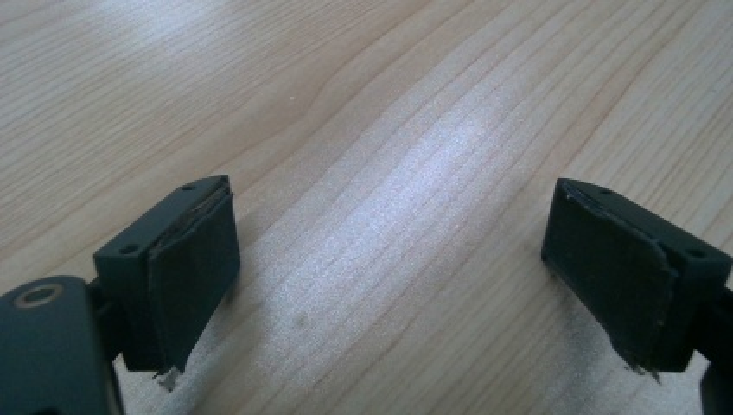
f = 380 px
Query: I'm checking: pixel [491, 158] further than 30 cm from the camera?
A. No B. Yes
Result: A
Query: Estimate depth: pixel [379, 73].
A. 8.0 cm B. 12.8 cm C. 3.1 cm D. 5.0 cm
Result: B
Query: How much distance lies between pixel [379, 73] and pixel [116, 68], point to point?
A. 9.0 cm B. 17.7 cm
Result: A
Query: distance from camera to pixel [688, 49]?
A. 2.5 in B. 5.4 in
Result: B
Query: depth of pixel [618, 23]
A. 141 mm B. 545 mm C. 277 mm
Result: A
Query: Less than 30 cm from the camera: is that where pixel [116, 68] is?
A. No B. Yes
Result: B
